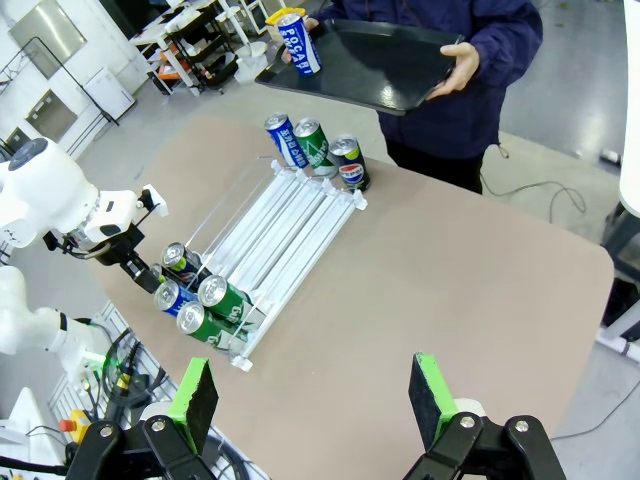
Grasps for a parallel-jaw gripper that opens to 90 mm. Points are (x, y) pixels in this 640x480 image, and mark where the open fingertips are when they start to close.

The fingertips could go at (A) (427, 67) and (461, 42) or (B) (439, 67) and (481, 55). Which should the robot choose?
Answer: B

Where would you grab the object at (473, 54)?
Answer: [[440, 68], [479, 52]]

